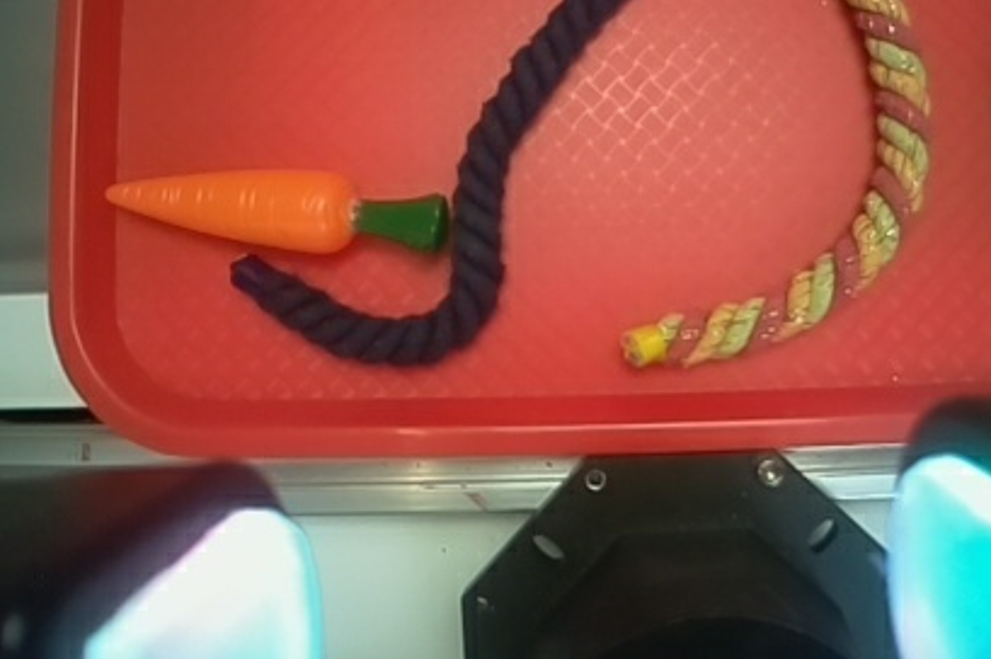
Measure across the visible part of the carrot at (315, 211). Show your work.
True size ≈ 11.2 cm
Edge pixels: (129, 211), (449, 211)
Size in the image = 449 − 129 = 320 px
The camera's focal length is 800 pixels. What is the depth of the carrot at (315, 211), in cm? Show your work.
Distance from the camera = focal length × true size ÷ size in the image = 800 × 11.2 ÷ 320 = 28.0 cm
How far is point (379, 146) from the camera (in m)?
0.276
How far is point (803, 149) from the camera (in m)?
0.279
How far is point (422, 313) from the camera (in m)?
0.273
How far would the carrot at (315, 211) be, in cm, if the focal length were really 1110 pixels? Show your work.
Distance from the camera = focal length × true size ÷ size in the image = 1110 × 11.2 ÷ 320 = 38.9 cm
